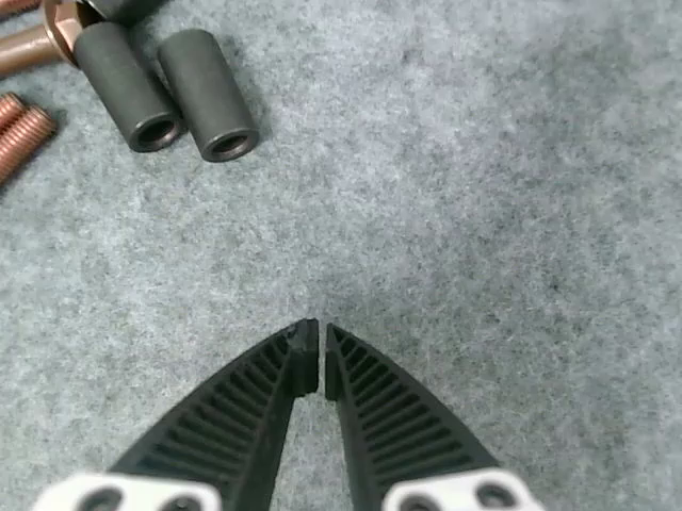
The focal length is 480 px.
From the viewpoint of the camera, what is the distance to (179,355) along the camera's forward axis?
141 millimetres

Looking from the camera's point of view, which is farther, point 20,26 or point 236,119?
point 20,26

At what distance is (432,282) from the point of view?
14.1 cm

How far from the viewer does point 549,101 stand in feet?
0.477

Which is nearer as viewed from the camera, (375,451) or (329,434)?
(375,451)

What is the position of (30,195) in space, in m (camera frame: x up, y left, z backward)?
(0.019, 0.099, -0.148)

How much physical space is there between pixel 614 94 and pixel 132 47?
0.468 ft

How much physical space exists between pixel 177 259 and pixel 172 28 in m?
0.074

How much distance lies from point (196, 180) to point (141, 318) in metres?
0.045

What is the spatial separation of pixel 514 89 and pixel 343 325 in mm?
88

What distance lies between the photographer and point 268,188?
0.146 metres

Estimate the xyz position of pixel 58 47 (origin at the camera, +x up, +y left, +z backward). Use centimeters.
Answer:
(6.0, 8.5, -13.8)

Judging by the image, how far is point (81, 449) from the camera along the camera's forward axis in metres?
0.139

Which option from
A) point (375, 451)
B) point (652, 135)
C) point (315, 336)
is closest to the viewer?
point (375, 451)

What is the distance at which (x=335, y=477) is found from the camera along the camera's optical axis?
5.34 inches

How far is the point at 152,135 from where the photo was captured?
0.141m

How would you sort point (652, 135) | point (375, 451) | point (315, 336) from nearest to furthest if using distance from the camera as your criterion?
1. point (375, 451)
2. point (315, 336)
3. point (652, 135)

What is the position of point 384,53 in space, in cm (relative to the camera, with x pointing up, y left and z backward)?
(6.3, -1.0, -14.9)

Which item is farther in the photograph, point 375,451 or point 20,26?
point 20,26

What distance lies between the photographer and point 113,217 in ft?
0.481

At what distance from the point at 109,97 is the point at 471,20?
109mm

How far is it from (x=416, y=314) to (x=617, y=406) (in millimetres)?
61

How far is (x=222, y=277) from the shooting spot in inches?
5.64
